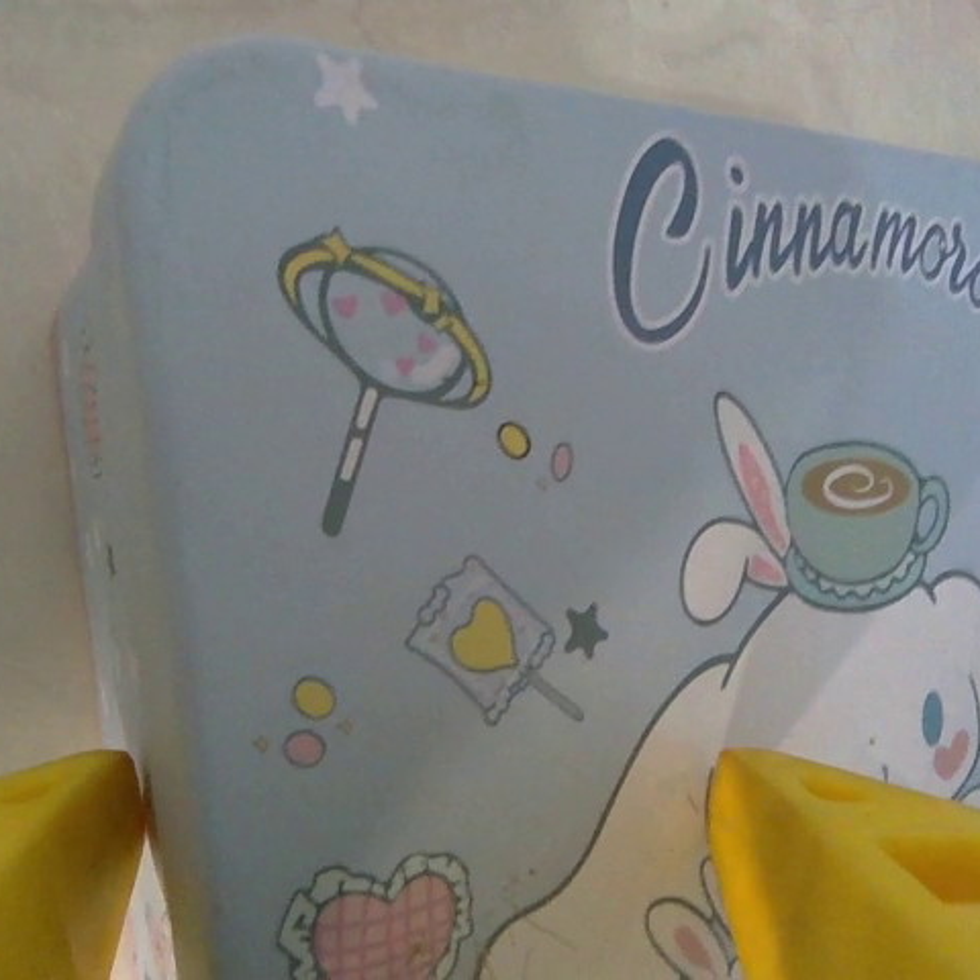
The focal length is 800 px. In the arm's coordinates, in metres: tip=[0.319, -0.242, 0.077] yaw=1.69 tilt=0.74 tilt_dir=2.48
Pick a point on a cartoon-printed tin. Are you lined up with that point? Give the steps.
Cartoon-printed tin: pixel (548, 444)
Spot straight below the gripper: (424, 796)
Gap right in the picture ≈ 0.004 m
Gap up in the picture ≈ 0.039 m
Picture right, in the arm's axes = (cos(yaw), sin(yaw)) = (cos(1.69), sin(1.69)) = (-0.119, 0.993)
Picture up, in the arm's axes = (-sin(yaw), cos(yaw)) = (-0.993, -0.119)
Move = gap right × picture right + gap up × picture up = 0.004 × (-0.119, 0.993) + 0.039 × (-0.993, -0.119) = (-0.039, -0.001) m
Target = tip + move = (0.319, -0.242) + (-0.039, -0.001) = (0.280, -0.243) m
Length of the move = √((-0.039)² + (-0.001)²) = 0.039 m
Lined up (within 0.02 m)? 0.039 ≥ 0.02, so no
